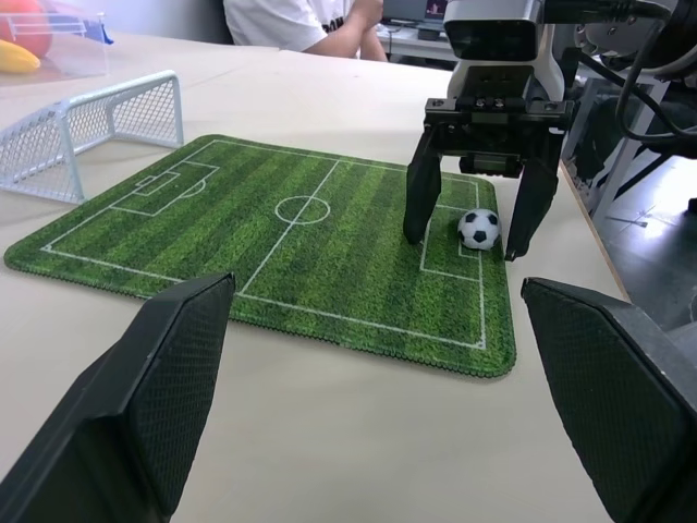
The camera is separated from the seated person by 112.5 cm.
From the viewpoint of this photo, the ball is 23.4 cm away.
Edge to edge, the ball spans 2.3 cm.
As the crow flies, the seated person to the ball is 109.8 cm.
